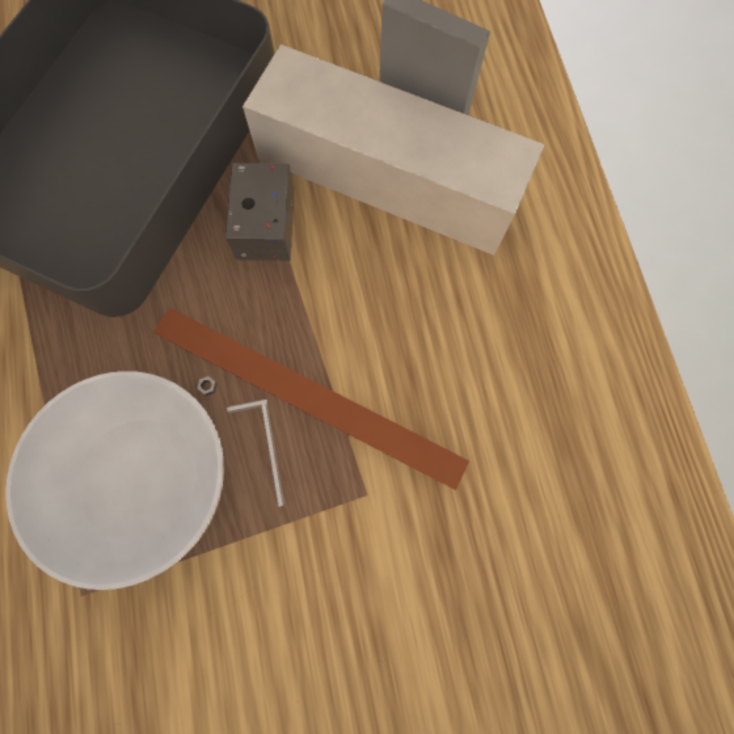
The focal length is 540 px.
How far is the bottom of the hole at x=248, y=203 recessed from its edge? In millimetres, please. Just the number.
10
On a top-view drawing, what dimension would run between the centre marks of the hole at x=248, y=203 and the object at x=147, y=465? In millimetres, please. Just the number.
230
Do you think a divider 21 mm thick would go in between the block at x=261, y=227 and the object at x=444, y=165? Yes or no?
no
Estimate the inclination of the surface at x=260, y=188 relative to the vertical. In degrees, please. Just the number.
90
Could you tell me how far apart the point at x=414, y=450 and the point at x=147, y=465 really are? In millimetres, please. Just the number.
207
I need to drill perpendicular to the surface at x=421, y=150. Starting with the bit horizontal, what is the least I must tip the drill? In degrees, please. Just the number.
90
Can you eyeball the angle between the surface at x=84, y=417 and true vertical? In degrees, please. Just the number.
43
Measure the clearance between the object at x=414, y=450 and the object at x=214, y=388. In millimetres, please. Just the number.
11
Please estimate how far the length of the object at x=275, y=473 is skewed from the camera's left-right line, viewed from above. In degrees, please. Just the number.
78
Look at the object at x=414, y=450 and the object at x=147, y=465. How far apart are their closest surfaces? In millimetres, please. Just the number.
41
